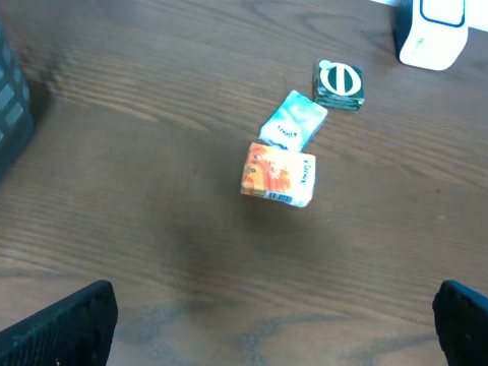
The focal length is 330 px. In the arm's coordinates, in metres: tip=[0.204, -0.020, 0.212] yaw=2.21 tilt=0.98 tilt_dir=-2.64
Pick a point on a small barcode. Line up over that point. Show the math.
Small barcode: pixel (281, 197)
Spot straight below the gripper: (219, 344)
Gap right in the picture ≈ 0.051 m
Gap up in the picture ≈ 0.139 m
Picture right, in the arm's axes = (cos(yaw), sin(yaw)) = (cos(2.21), sin(2.21)) = (-0.597, 0.803)
Picture up, in the arm's axes = (-sin(yaw), cos(yaw)) = (-0.803, -0.597)
Move = gap right × picture right + gap up × picture up = 0.051 × (-0.597, 0.803) + 0.139 × (-0.803, -0.597) = (-0.142, -0.042) m
New position = tip + move = (0.204, -0.020) + (-0.142, -0.042) = (0.062, -0.062) m
Length of the move = √((-0.142)² + (-0.042)²) = 0.148 m
Lined up before moving (within 0.02 m)? 0.148 ≥ 0.02, so no
